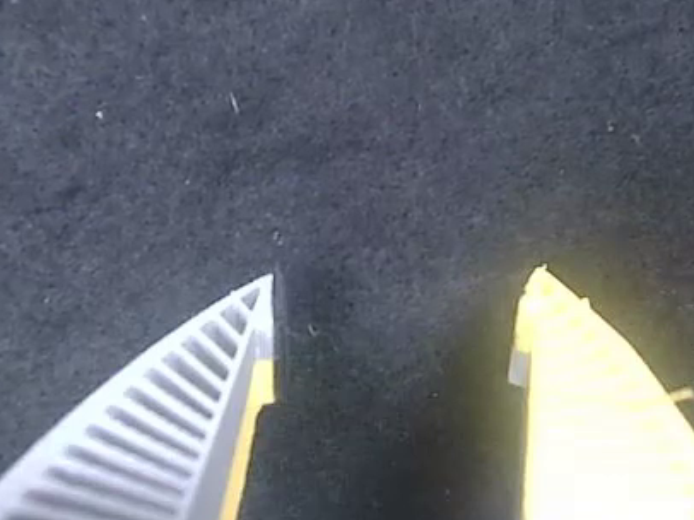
Give me the depth of the point at (578, 346). Answer in centimetres. ~10.8 centimeters
I'd like the distance from the camera to the point at (370, 81). Answer in centimetres. ~13.1 centimeters
In this picture, how far from the camera is the point at (612, 301) (centimetres)? ~14.5 centimeters
How far from the point at (370, 81) is the point at (612, 301) (centimetres)? ~6.1 centimeters
Which has the larger distance to the camera, the point at (115, 476) or the point at (660, 17)? the point at (660, 17)
